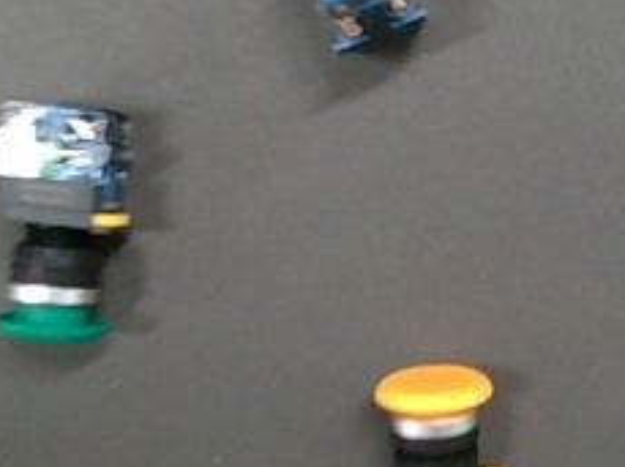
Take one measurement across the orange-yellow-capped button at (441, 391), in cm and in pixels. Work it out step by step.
Physical size ≈ 3.9 cm
Opposite edges: (375, 391), (492, 391)
Apparent size = 492 − 375 = 117 px
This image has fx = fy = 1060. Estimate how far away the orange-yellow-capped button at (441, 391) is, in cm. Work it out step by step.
Distance from the camera = focal length × physical size ÷ apparent size = 1060 × 3.9 ÷ 117 = 35.3 cm
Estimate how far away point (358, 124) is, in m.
0.359
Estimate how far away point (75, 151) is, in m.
0.338
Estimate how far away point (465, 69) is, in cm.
35.4
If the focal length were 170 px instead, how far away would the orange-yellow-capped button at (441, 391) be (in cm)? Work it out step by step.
Distance from the camera = focal length × physical size ÷ apparent size = 170 × 3.9 ÷ 117 = 5.7 cm
